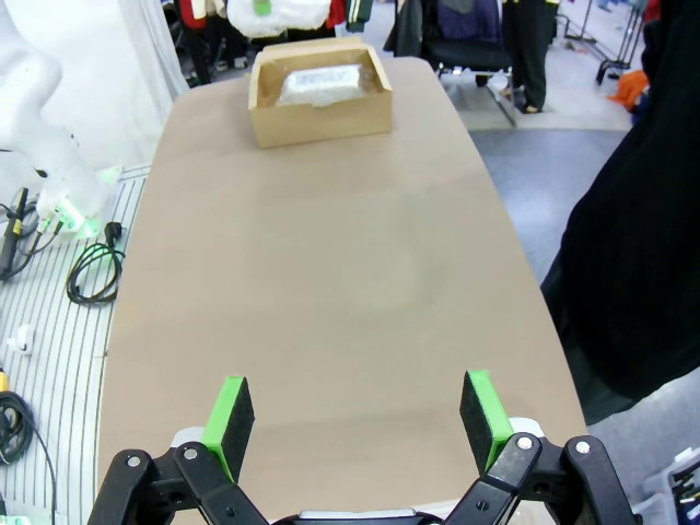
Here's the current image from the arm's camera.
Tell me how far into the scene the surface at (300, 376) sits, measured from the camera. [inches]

18

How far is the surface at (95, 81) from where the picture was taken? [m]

1.46

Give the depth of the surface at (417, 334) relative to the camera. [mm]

473

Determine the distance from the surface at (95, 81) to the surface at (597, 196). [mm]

1994

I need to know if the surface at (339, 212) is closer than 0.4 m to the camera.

nope

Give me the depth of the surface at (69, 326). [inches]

26

